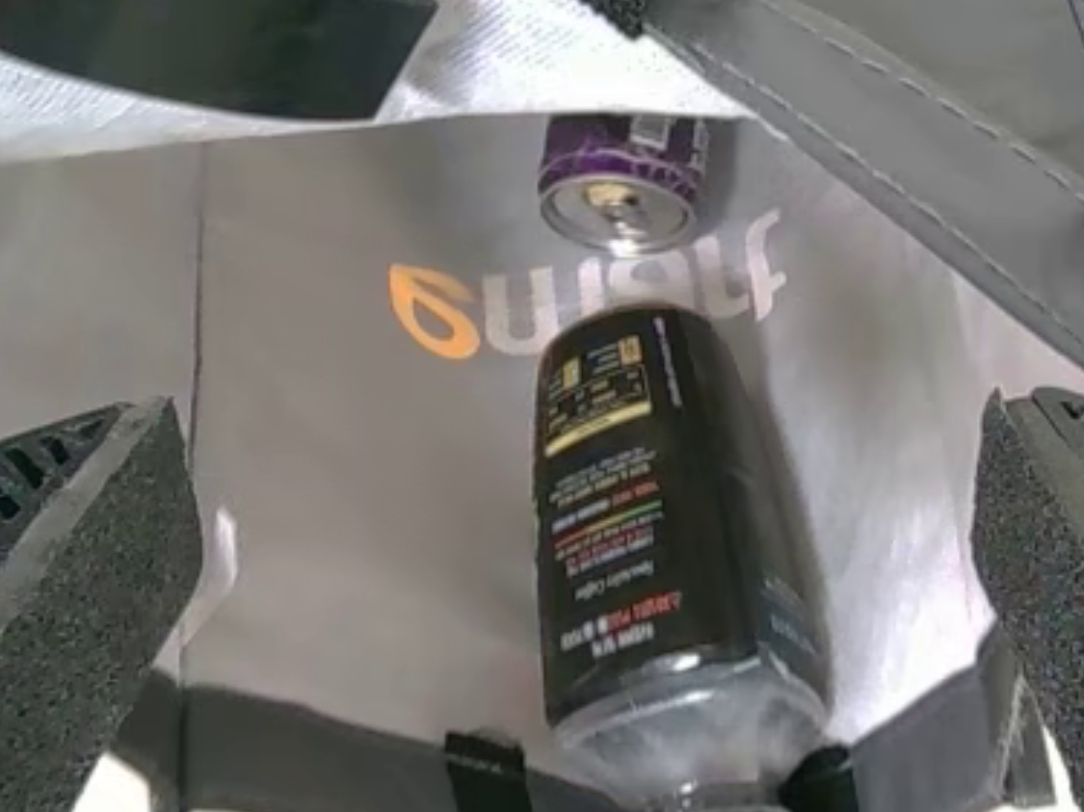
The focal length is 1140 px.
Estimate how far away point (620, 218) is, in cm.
36.4
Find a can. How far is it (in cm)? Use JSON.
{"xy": [622, 174], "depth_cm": 34.9}
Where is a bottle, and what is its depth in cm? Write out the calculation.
Position in the image: (680, 642)
Endpoints: (543, 625), (808, 607)
Span in pixels = √((808 - 543)² + (625 - 607)²) = 266 px
Actual span ≈ 6.9 cm
Depth = focal length · actual span / span in pixels = 1140 · 6.9 / 266 = 29.6 cm
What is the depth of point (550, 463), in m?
0.322
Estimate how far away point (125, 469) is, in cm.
10.1
